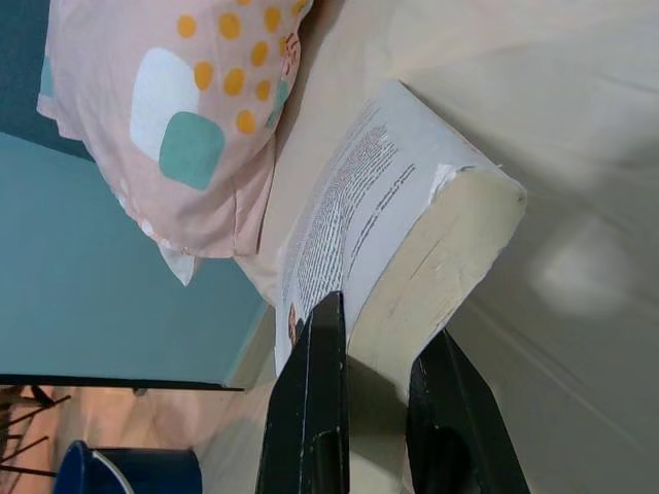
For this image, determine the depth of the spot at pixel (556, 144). approx. 5.5 inches
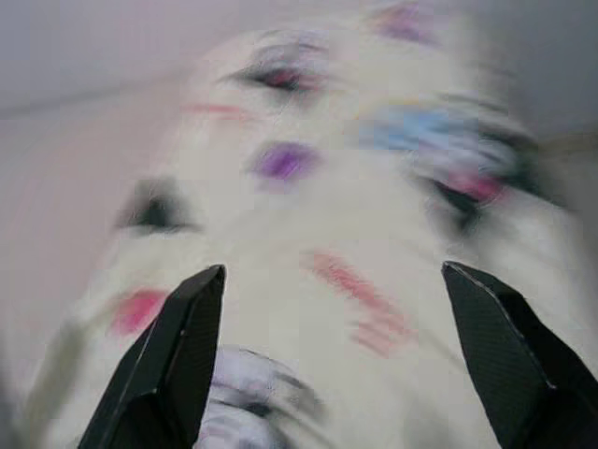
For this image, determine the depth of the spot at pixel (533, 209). approx. 13.6 inches
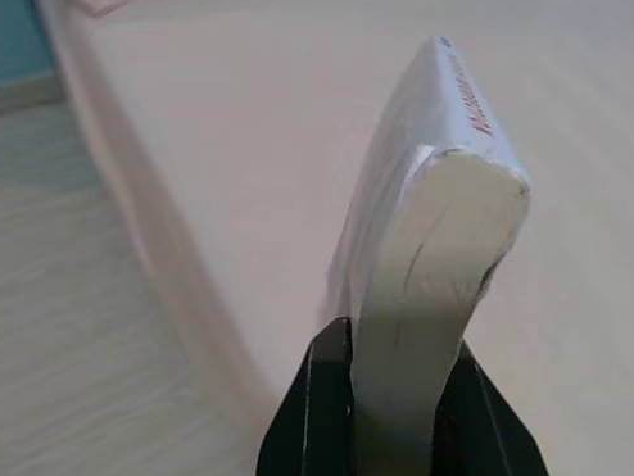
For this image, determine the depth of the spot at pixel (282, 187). approx. 17.9 inches
